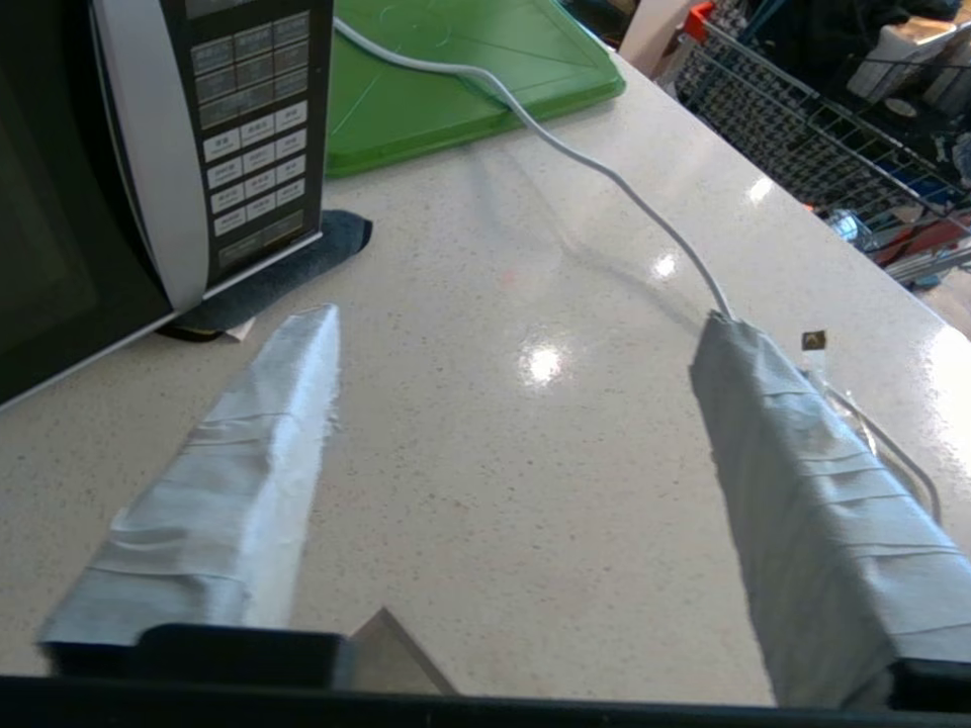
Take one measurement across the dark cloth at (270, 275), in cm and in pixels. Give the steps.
Physical span ≈ 18.0 cm
Opposite edges: (171, 337), (363, 218)
Span in the image = sqrt((363 - 171)^2 + (337 - 218)^2) = 226 px
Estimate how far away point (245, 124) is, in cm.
34.6
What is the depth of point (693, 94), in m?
1.166
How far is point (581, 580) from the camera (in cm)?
43.5
